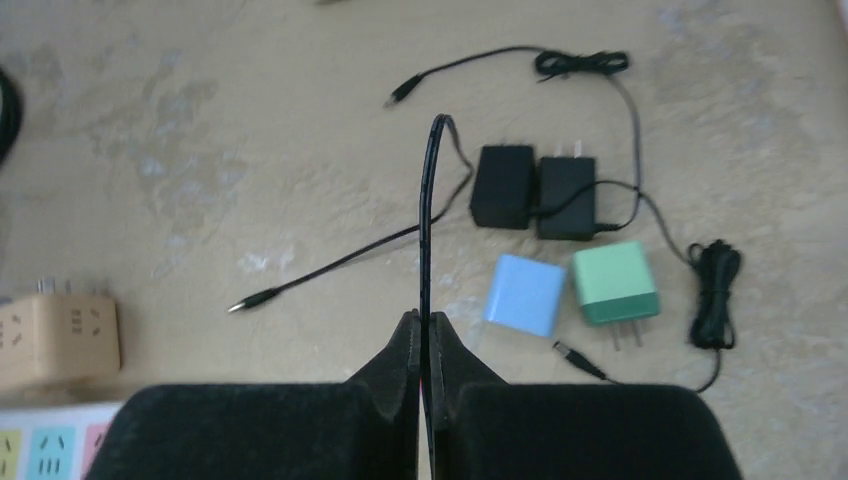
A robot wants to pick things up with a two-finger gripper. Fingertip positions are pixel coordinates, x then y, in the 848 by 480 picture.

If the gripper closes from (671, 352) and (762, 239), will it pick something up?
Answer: No

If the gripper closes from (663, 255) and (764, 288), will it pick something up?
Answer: Yes

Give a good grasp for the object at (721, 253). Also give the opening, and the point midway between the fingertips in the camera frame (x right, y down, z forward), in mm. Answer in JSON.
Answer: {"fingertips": [[678, 289], [747, 300]], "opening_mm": 38, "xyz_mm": [168, 29, 258]}

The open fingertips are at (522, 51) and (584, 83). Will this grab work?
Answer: No

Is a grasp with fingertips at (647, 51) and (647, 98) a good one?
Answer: No

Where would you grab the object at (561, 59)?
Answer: [[520, 62], [643, 68]]

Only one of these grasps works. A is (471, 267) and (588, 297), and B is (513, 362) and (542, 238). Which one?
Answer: B

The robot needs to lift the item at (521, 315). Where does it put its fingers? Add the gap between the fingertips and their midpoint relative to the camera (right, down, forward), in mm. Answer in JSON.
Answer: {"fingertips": [[494, 344], [551, 251]], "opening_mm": 69, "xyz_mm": [57, 32, 274]}

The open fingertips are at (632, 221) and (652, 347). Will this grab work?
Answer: Yes

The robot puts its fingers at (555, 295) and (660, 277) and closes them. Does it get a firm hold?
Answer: No

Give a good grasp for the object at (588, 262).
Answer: [[614, 227], [631, 346]]

